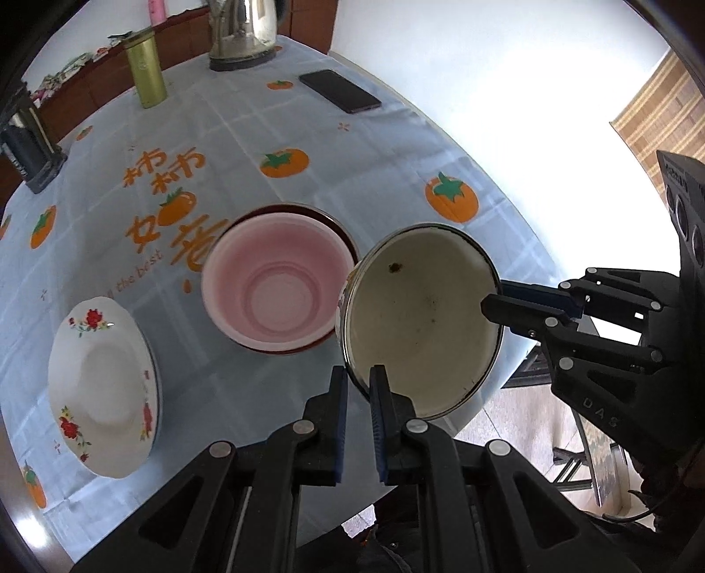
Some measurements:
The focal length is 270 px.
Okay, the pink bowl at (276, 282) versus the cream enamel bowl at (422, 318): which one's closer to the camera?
the cream enamel bowl
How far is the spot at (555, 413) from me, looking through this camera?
109.9 cm
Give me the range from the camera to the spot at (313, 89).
36.6 cm
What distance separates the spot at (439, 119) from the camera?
138.3 cm
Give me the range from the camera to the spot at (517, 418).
105.0 cm
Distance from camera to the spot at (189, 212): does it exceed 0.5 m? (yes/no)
no
